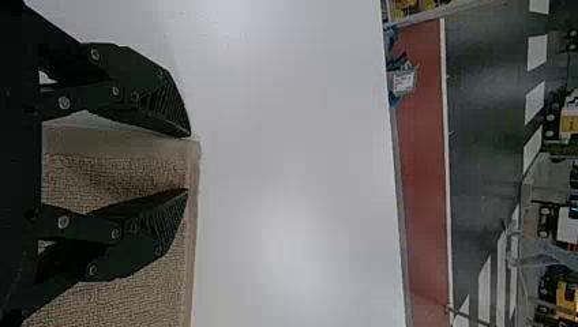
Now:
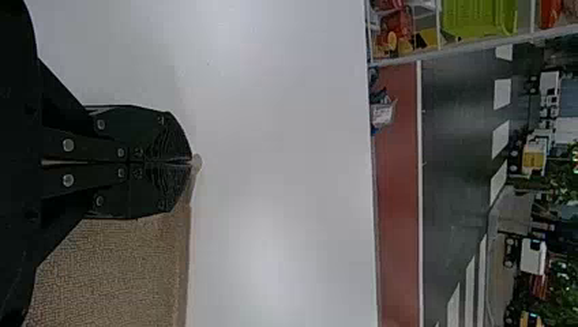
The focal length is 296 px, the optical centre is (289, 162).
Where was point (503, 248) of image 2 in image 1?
[538, 218]
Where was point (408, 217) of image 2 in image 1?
[434, 189]
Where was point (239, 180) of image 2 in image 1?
[218, 142]
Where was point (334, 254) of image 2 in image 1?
[349, 229]
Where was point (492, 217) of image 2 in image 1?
[525, 186]
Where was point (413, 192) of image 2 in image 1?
[439, 163]
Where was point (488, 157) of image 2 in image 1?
[521, 122]
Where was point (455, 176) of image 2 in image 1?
[485, 144]
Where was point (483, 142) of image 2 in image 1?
[515, 106]
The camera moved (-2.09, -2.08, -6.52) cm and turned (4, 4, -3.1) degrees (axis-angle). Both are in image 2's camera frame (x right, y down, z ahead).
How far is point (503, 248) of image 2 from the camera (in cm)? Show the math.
Same point in image 1: (538, 218)
Lens distortion: small
Corrected for the turn = (538, 218) rotated by (-4, -4, 3.1) degrees = (505, 249)
Shift in x = 505 − 503 = 2 px, too small to triangulate
Depth ≈ 665.3 cm
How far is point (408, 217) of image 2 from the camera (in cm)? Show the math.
Same point in image 1: (434, 189)
Lens distortion: small
Corrected for the turn = (434, 189) rotated by (-4, -4, 3.1) degrees = (408, 216)
Shift in y = 216 − 217 = -1 px, too small to triangulate
Depth ≈ 276.5 cm
